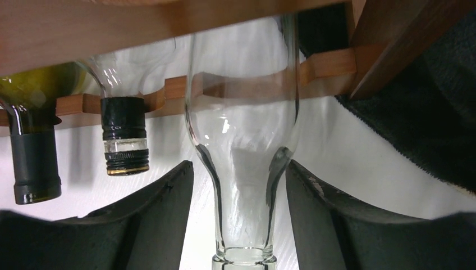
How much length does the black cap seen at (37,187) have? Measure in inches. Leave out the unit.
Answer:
2
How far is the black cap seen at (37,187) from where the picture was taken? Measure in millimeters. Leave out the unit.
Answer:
190
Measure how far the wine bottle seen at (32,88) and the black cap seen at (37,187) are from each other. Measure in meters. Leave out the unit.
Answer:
0.08
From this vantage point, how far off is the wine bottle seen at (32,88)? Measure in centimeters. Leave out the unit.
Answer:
19
